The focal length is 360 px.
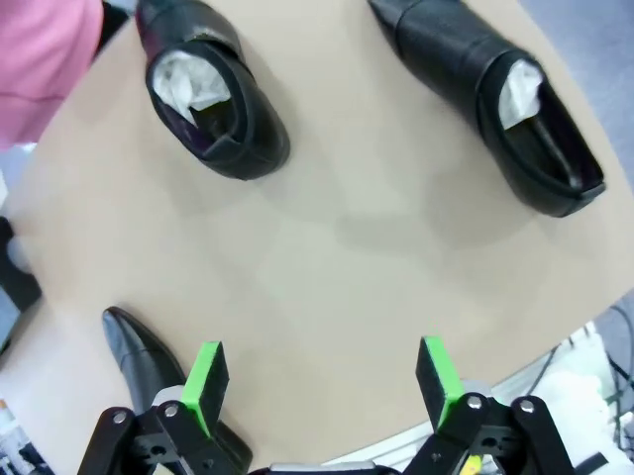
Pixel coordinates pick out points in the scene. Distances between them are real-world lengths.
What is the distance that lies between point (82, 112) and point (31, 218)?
200mm

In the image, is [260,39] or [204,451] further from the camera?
[260,39]

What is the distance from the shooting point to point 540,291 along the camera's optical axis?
30.7cm

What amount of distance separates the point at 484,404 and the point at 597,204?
0.309 m

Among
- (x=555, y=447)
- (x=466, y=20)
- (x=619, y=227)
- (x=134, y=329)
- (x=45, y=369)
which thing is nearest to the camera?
(x=555, y=447)

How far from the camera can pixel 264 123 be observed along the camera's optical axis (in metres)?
0.278

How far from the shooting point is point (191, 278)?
38.5 centimetres

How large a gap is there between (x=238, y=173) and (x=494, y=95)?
0.203 m

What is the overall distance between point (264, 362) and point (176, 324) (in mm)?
115

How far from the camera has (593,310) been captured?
0.968 ft

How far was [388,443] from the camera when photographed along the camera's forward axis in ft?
1.685

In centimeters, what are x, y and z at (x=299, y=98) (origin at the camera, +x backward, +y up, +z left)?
(-32.7, 14.1, 1.7)

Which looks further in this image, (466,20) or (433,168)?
(433,168)

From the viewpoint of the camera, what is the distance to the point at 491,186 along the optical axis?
0.303 metres

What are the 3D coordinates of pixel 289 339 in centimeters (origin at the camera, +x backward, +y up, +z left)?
(-37.1, -10.0, 2.9)

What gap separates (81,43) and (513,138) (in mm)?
671

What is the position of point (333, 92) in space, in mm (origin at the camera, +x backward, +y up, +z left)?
(-319, 144, -15)

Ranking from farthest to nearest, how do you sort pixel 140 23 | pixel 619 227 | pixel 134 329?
pixel 134 329 > pixel 140 23 > pixel 619 227

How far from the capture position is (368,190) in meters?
0.328

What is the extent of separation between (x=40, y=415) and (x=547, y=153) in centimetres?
94.1

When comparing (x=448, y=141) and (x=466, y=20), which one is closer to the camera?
(x=466, y=20)

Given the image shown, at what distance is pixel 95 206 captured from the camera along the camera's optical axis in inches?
15.82

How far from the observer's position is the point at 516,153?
218mm
